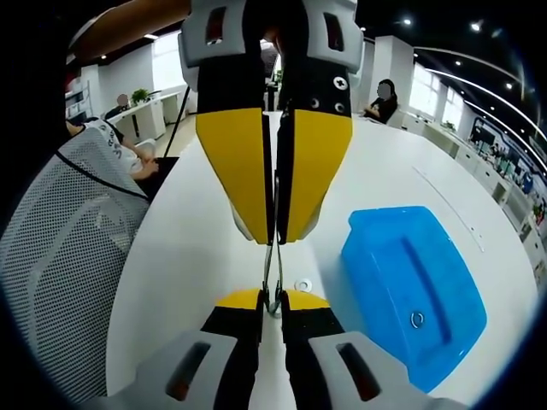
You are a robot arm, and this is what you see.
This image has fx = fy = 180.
Query: Please compute the straight-line distance between point (x=173, y=254) and the container @ (x=385, y=255). A rough figure will do.
Result: 9 in
Query: Please determine how far apart point (x=328, y=225) and the tabletop @ (x=197, y=255) are. A rough figure will do.
Result: 6 in
Query: From this vantage point, how far off is the tabletop @ (x=197, y=255)? A rough figure will do.
Result: 7 in
Query: I'd like the distance from the camera to the container @ (x=385, y=255). A rough figure will do.
Result: 7 in
Query: Quick one: depth of point (x=349, y=159)? A rough figure will do.
Result: 14 in
Query: If I'm looking through this camera, how far away is point (x=328, y=225)? A rough figure will do.
Result: 8 in
Query: Determine whether point (x=299, y=136) or point (x=235, y=275) is closer to the camera.
Result: point (x=299, y=136)
Query: Estimate the camera's range to point (x=244, y=266). A rough figure will do.
Result: 7 in
